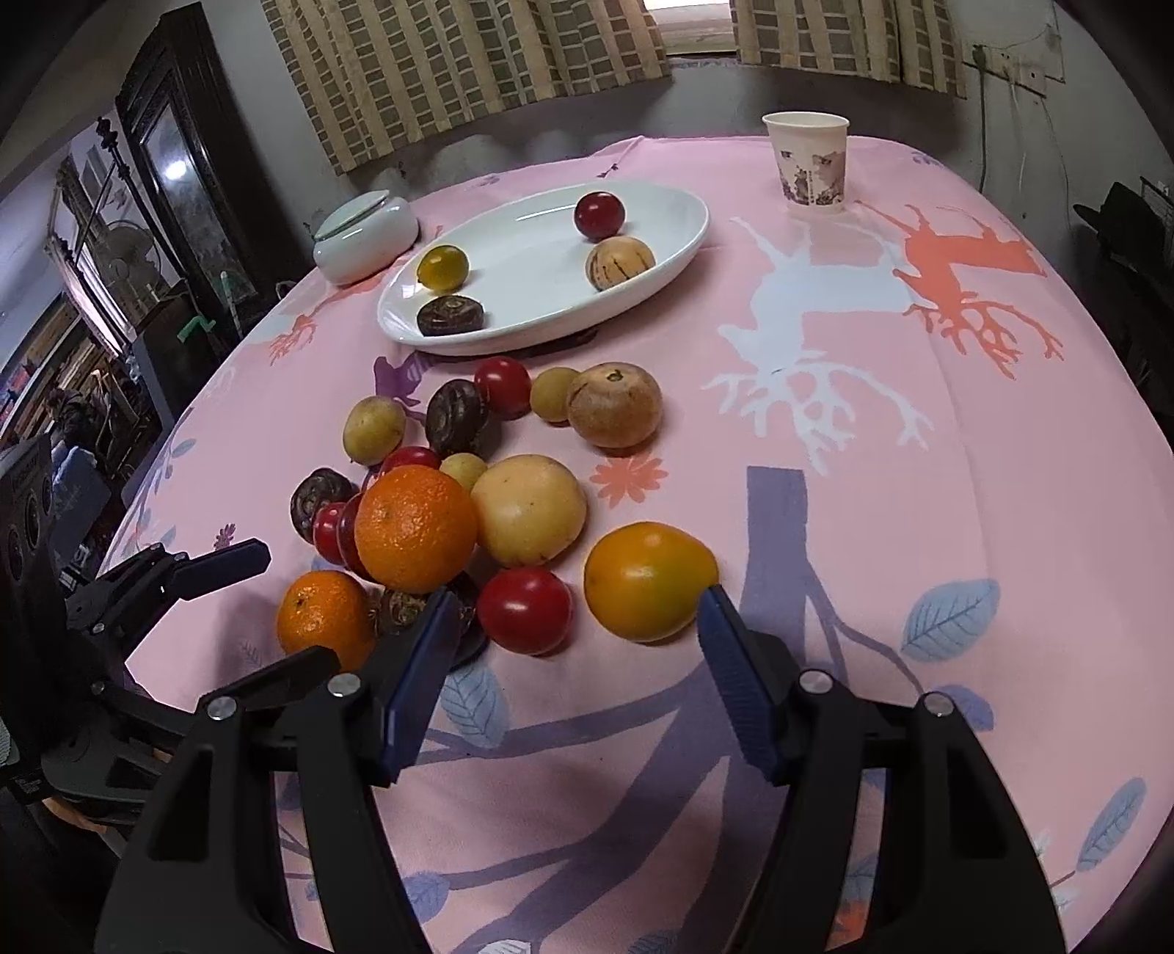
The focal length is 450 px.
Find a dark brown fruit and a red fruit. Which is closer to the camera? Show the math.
Dark brown fruit: pixel (450, 312), depth ≈ 26.4 cm
Red fruit: pixel (523, 607), depth ≈ 14.0 cm
Compare the depths: 14.0 < 26.4
Closer to the camera: red fruit
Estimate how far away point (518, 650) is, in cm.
14.0
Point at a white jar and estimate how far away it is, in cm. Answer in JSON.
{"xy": [373, 230], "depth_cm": 42.0}
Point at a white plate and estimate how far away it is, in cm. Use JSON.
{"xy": [527, 249], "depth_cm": 35.1}
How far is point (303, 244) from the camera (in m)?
1.22
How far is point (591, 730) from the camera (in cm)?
13.2
